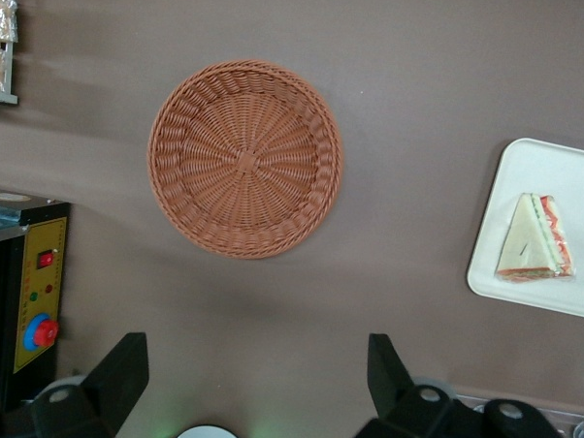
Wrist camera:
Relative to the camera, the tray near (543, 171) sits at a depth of 61 centimetres.
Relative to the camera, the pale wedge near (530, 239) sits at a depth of 61 centimetres.
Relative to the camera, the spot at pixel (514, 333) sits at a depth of 65 centimetres.
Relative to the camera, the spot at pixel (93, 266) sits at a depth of 65 centimetres.
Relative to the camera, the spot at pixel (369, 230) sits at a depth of 63 centimetres.
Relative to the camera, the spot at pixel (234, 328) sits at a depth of 66 centimetres.
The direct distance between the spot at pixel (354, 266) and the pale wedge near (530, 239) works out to 29 centimetres.
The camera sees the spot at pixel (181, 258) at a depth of 64 centimetres.
